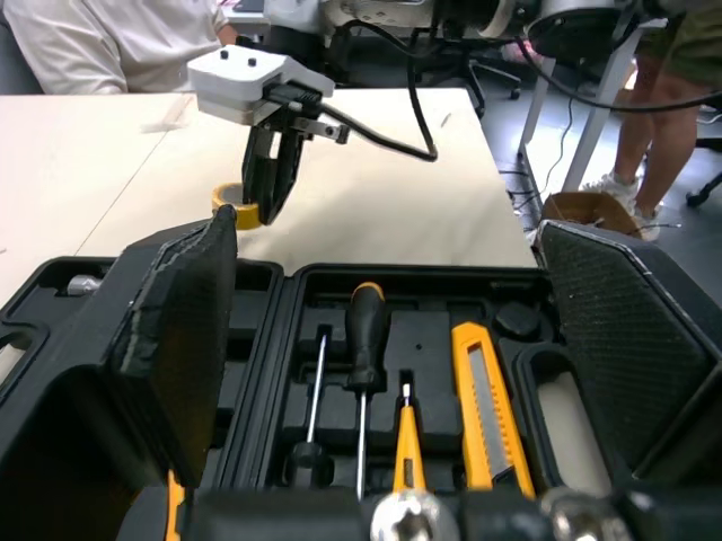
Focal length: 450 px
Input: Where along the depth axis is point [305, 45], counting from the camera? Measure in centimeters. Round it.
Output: 29
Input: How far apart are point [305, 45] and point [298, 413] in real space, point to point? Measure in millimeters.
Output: 230
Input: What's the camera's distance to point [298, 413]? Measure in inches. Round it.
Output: 10
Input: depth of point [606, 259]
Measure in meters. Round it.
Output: 0.08
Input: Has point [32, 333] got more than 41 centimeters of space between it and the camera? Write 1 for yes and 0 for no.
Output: 0
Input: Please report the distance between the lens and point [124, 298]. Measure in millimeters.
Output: 60
